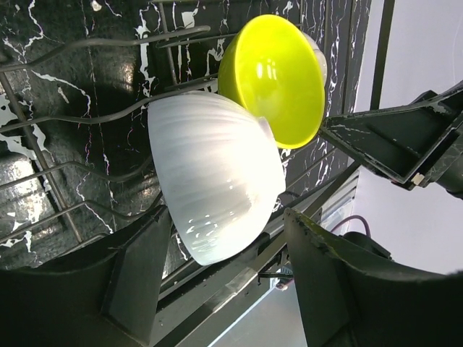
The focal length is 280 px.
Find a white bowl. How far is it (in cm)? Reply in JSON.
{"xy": [218, 163], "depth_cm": 14.2}
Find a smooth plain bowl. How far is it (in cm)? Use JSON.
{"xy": [269, 70], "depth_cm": 27.0}
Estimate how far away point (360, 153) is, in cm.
23.4
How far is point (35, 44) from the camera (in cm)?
17.2
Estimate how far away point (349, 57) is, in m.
0.487
